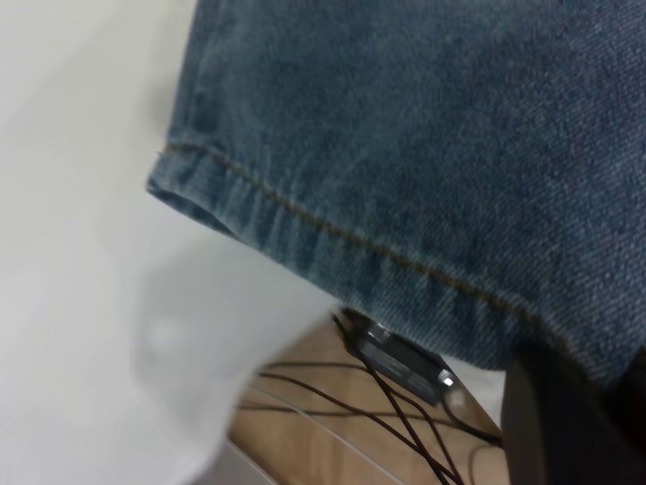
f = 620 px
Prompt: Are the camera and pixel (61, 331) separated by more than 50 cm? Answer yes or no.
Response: no

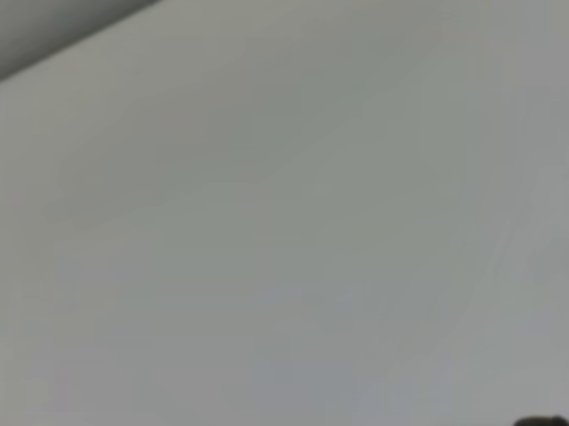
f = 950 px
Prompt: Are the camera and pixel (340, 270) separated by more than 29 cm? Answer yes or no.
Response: yes

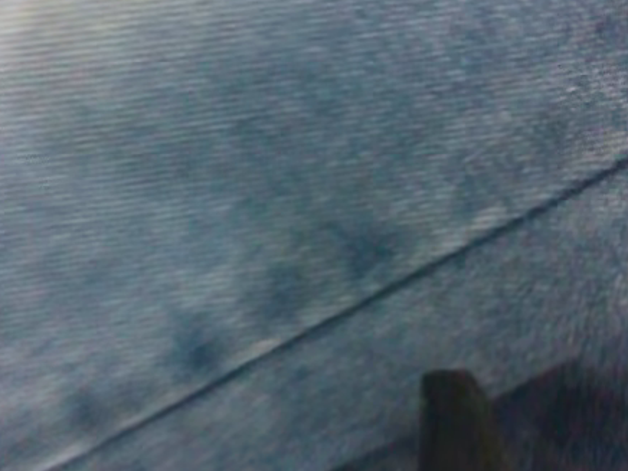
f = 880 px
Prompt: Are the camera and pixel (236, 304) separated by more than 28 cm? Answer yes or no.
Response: no

